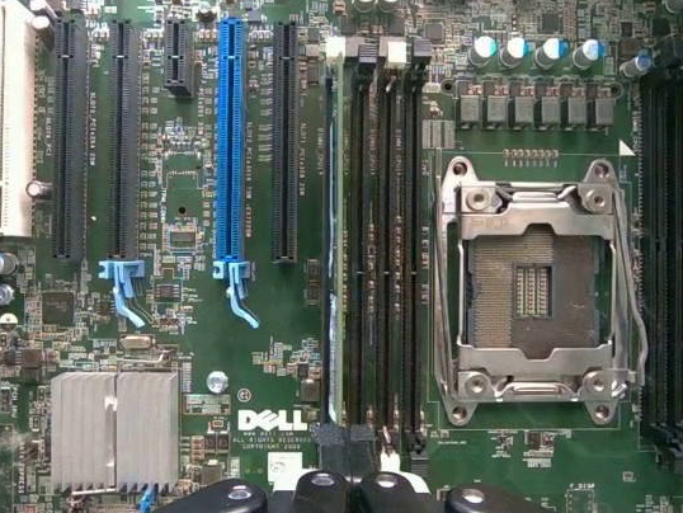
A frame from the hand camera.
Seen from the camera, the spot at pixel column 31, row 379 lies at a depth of nineteen centimetres.
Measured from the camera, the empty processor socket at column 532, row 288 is twenty centimetres away.
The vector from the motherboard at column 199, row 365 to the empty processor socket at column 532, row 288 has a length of thirteen centimetres.
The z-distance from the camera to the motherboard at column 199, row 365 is nineteen centimetres.
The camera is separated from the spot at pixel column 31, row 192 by eighteen centimetres.
